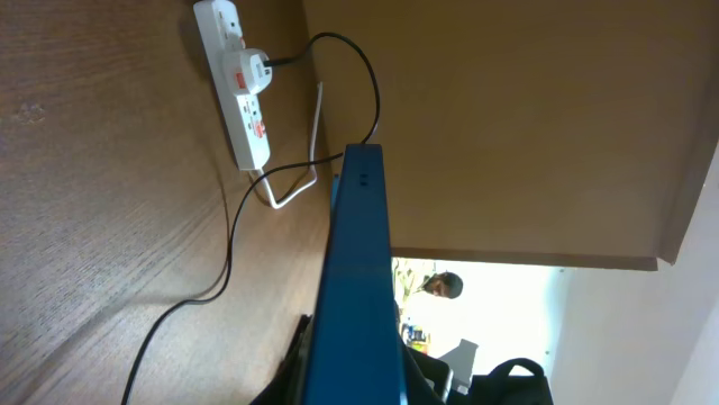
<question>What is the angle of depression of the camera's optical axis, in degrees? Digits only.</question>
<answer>12</answer>
